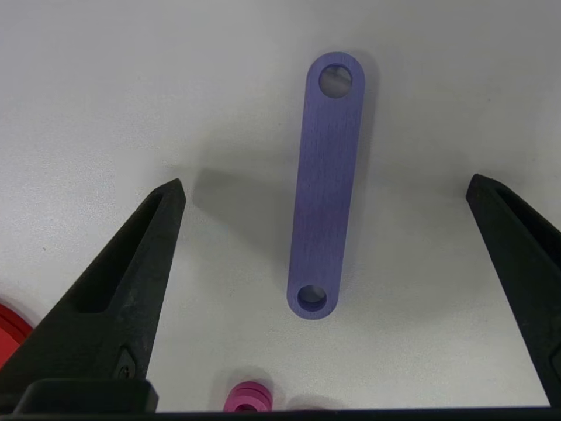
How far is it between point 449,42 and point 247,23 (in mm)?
64

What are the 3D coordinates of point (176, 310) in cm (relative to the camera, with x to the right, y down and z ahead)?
(-3.9, 3.8, 14.5)

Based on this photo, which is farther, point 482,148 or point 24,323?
point 24,323

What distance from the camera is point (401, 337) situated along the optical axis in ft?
0.45

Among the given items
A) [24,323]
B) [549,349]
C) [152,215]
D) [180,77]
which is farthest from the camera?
[24,323]

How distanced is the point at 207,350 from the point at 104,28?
120 mm

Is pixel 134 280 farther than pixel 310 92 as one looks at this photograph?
No

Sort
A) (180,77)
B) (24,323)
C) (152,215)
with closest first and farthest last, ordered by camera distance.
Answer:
(152,215), (180,77), (24,323)

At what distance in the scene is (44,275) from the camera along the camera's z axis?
14.7cm

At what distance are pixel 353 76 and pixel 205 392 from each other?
0.427ft

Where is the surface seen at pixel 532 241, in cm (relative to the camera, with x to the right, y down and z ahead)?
(5.9, 0.7, 8.5)

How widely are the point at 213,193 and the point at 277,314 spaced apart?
5.1 cm

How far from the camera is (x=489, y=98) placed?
11.7 centimetres

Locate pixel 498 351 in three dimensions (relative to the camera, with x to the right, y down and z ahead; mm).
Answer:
(81, 52, 135)

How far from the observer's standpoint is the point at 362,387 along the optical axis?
0.14m

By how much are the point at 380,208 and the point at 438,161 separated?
0.081 feet

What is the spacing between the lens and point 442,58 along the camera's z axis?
0.380ft

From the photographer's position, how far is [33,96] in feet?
0.43

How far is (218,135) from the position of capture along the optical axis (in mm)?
129

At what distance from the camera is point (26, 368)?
0.222 ft

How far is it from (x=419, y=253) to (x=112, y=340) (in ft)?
0.33

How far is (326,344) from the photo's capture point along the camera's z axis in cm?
14.2
